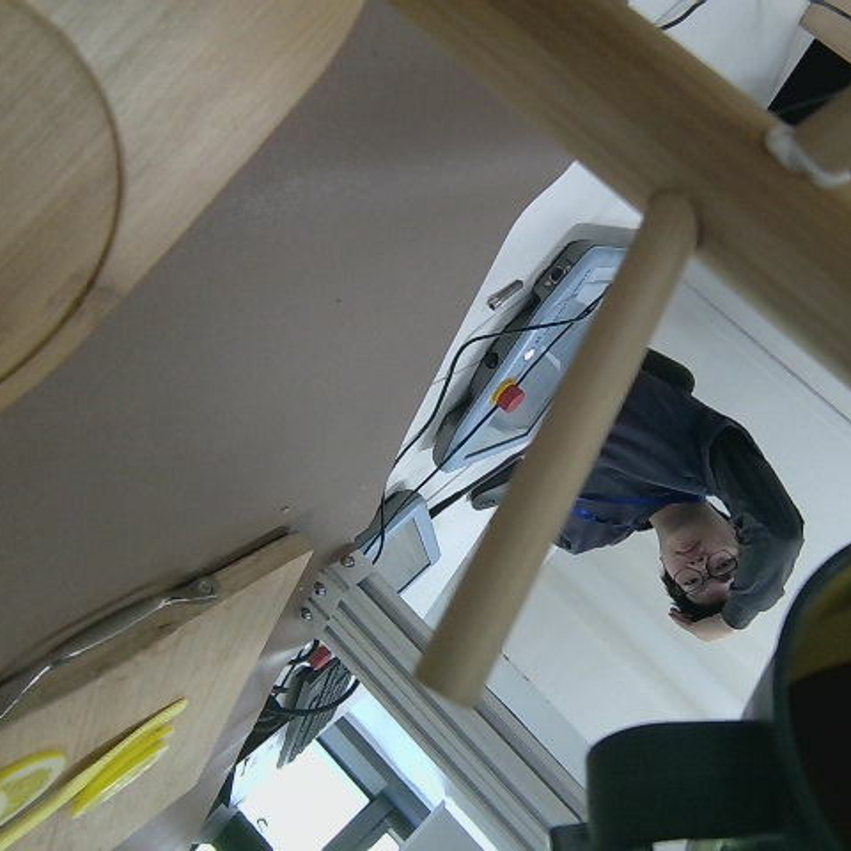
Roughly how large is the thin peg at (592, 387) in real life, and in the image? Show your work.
True size ≈ 7.9 cm
Edges: (442, 693), (684, 200)
Apparent size = √((684 - 442)² + (693 - 200)²) = 549 px
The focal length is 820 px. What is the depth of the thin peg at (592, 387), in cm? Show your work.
Depth = focal length · true size / apparent size = 820 · 7.9 / 549 = 11.8 cm
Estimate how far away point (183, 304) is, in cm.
25.6
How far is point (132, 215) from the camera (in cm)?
20.5
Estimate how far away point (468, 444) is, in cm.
89.3
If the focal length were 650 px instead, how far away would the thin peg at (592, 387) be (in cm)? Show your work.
Depth = focal length · true size / apparent size = 650 · 7.9 / 549 = 9.4 cm
